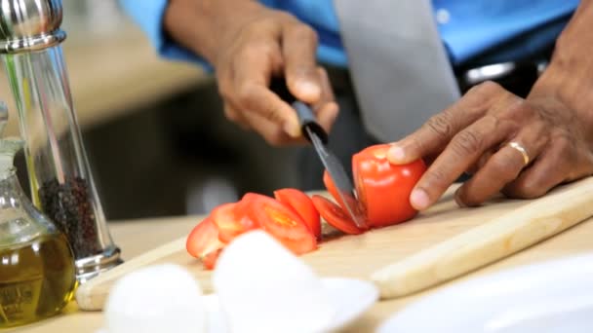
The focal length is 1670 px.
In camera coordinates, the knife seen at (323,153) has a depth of 137.7 cm.
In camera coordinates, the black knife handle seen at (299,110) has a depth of 147.1 cm.
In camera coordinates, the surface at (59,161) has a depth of 131.1 cm.
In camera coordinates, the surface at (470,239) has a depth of 118.9 cm.
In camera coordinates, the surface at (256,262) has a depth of 103.1 cm.
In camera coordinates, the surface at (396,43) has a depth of 165.7 cm.
